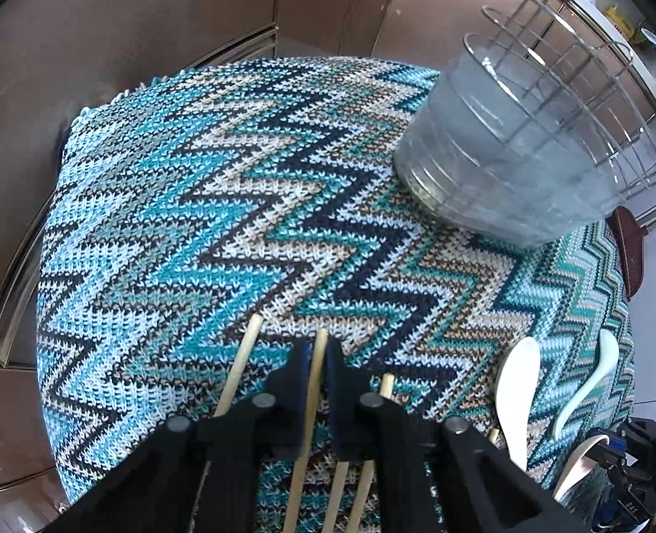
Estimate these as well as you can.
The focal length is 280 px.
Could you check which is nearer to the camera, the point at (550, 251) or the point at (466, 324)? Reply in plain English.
It looks like the point at (466, 324) is nearer.
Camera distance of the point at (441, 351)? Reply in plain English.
Roughly 13.4 cm from the viewpoint.
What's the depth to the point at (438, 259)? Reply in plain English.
It's about 15.1 cm away.
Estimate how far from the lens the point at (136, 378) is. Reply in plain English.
It's roughly 10.3 cm from the lens.
